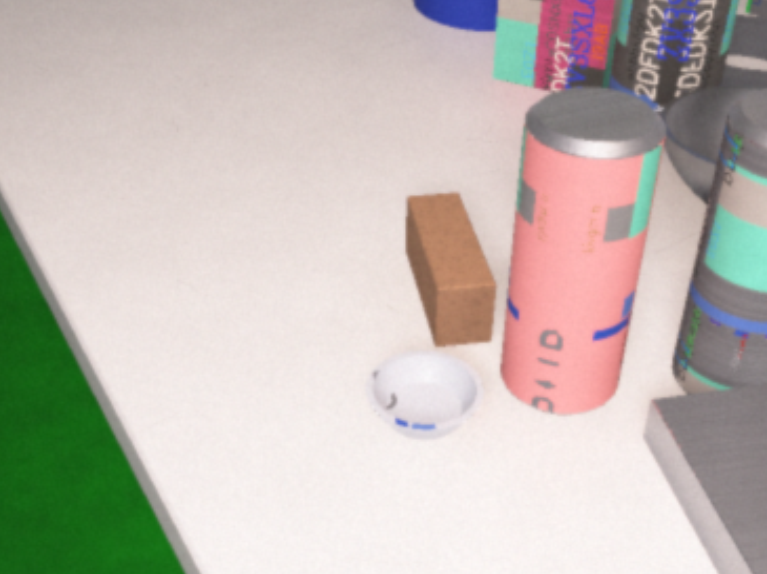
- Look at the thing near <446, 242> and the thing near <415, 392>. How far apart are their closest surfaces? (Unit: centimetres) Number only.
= 1.9
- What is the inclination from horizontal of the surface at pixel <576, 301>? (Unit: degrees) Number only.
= 90
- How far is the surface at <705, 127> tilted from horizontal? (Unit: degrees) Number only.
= 58
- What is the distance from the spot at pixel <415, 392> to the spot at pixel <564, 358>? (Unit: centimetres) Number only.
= 7.0
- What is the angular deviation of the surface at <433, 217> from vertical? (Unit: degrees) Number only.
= 90
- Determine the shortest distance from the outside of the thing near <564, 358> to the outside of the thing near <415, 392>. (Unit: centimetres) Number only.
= 1.3
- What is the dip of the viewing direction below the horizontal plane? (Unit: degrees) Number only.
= 36
